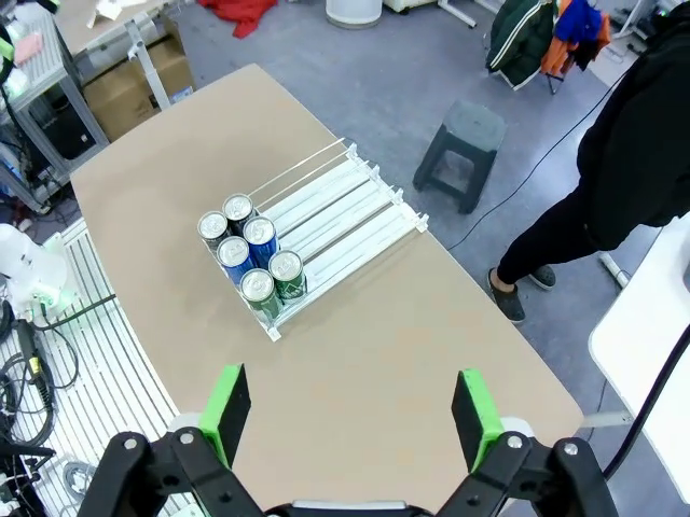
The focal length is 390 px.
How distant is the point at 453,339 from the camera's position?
2.268 ft

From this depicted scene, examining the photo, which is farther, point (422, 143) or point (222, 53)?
point (222, 53)

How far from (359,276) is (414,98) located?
5.730 ft

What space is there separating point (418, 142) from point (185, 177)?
1474 mm

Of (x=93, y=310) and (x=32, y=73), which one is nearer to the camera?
(x=93, y=310)

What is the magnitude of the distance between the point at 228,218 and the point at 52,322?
2.015 ft

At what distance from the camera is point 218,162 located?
83.2cm

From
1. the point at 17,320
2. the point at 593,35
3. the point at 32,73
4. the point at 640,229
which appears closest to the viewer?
the point at 17,320

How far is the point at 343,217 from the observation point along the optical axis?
77.8cm

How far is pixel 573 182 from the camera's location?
6.412 feet

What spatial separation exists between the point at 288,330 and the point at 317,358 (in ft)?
0.242

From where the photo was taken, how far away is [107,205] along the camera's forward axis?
787 mm

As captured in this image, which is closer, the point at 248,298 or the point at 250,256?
the point at 248,298

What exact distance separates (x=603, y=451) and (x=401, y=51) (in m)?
2.590

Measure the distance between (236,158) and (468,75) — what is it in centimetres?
200.6

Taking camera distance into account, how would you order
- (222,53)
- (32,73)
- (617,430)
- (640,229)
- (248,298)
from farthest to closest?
(222,53) → (640,229) → (617,430) → (32,73) → (248,298)

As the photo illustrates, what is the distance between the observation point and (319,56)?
221.0cm

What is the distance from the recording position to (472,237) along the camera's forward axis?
1.801m

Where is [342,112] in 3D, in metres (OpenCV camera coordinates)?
(-0.007, -0.859, 2.043)

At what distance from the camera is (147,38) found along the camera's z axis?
1.726m

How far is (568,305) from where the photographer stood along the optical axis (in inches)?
66.54

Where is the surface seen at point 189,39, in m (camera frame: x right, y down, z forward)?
(-1.111, -1.644, 2.310)

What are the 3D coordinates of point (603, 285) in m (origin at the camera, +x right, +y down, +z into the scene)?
(1.369, 0.098, 1.733)
